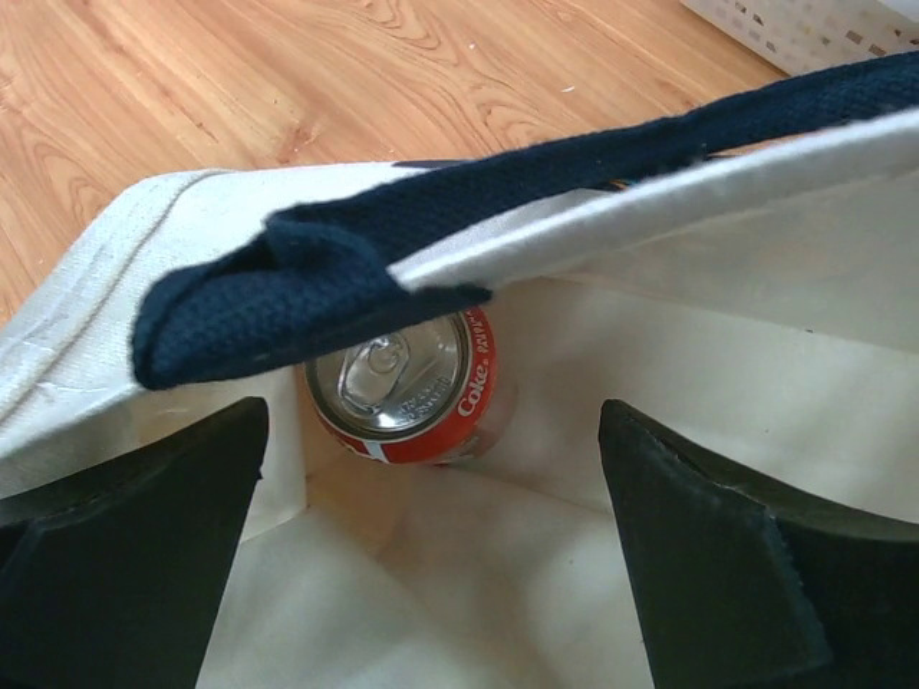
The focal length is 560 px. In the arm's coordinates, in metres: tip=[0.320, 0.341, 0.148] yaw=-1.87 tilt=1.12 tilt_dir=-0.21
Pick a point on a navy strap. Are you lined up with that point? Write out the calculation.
Navy strap: pixel (305, 293)
Going straight down, the gripper lands at: (431, 414)
Error right in the picture ≈ 0.004 m
Error up in the picture ≈ 0.004 m
Picture right, in the arm's axes = (cos(yaw), sin(yaw)) = (cos(-1.87), sin(-1.87)) = (-0.295, -0.956)
Picture up, in the arm's axes = (-sin(yaw), cos(yaw)) = (0.956, -0.295)
Move = error right × picture right + error up × picture up = 0.004 × (-0.295, -0.956) + 0.004 × (0.956, -0.295) = (0.003, -0.005) m
New position = tip + move = (0.320, 0.341) + (0.003, -0.005) = (0.323, 0.336) m
Length of the move = √(0.003² + (-0.005)²) = 0.006 m
Lined up (within 0.02 m)? 0.006 < 0.02, so yes
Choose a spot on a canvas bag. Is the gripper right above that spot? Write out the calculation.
Canvas bag: pixel (477, 574)
Going straight down, the gripper lands at: (431, 414)
Error right in the picture ≈ -0.005 m, ignoring height (the point only appears right of the landing spot because of the viewpoint)
Error up in the picture ≈ -0.060 m
Picture right, in the arm's axes = (cos(yaw), sin(yaw)) = (cos(-1.87), sin(-1.87)) = (-0.295, -0.956)
Picture up, in the arm's axes = (-sin(yaw), cos(yaw)) = (0.956, -0.295)
Move = error right × picture right + error up × picture up = -0.005 × (-0.295, -0.956) + (-0.060) × (0.956, -0.295) = (-0.056, 0.022) m
New position = tip + move = (0.320, 0.341) + (-0.056, 0.022) = (0.264, 0.363) m
Length of the move = √((-0.056)² + 0.022²) = 0.060 m
Lined up (within 0.02 m)? 0.060 ≥ 0.02, so no
